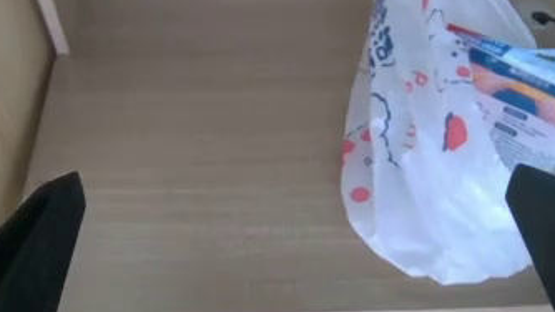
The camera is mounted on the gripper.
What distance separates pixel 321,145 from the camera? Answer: 578 millimeters.
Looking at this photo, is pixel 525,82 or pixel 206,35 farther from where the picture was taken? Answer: Pixel 206,35.
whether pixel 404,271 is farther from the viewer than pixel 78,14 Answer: No.
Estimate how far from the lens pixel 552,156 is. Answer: 491 millimeters.
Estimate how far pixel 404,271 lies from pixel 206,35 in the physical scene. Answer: 371 millimeters.
